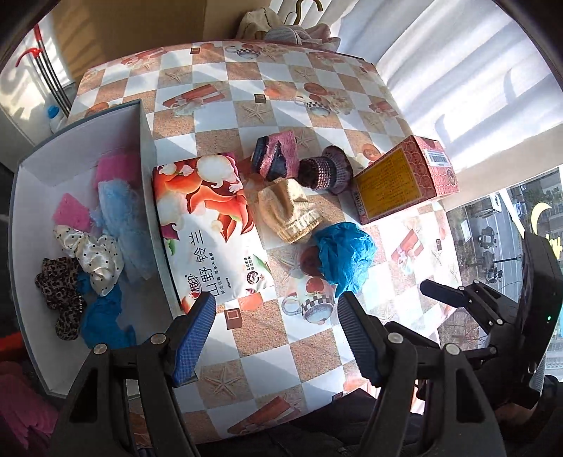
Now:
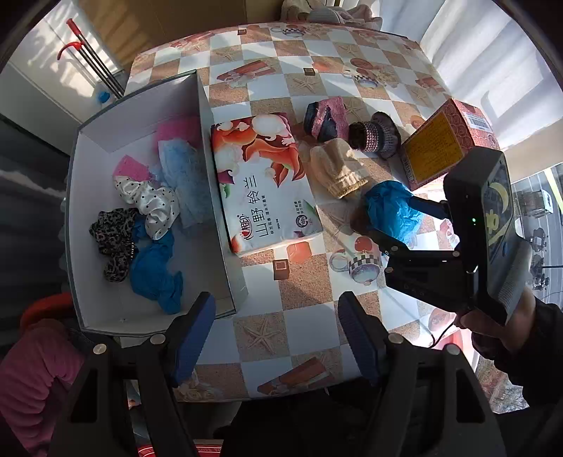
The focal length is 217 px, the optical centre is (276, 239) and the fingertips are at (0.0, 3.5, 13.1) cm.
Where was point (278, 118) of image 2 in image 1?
[225, 159]
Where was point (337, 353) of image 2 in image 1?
[299, 390]
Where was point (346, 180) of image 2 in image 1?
[296, 225]
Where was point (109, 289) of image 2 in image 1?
[64, 346]
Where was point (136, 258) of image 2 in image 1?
[86, 314]
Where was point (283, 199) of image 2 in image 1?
[232, 256]
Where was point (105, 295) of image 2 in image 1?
[60, 353]
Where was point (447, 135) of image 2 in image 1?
[404, 173]
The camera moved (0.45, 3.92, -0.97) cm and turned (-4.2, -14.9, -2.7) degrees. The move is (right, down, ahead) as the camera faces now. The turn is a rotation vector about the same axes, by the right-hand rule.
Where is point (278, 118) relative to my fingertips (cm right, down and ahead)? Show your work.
In image 1: (225, 159)
Lens distortion: too large to triangulate
Depth ≈ 22.3 cm
Right of the camera ≈ 0.2 cm
Down from the camera ≈ -14.1 cm
Offset = (right, down, depth) − fingertips = (0.2, -14.1, 22.3) − (0.0, 3.5, 13.1) = (0.2, -17.6, 9.2) cm
Between the fingers? no
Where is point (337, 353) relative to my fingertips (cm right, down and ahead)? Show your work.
In image 1: (299, 390)
Lens distortion: too large to triangulate
Depth ≈ 25.1 cm
Right of the camera ≈ 8.1 cm
Down from the camera ≈ 15.0 cm
Offset = (right, down, depth) − fingertips = (8.1, 15.0, 25.1) − (0.0, 3.5, 13.1) = (8.1, 11.5, 12.0) cm
Between the fingers? no
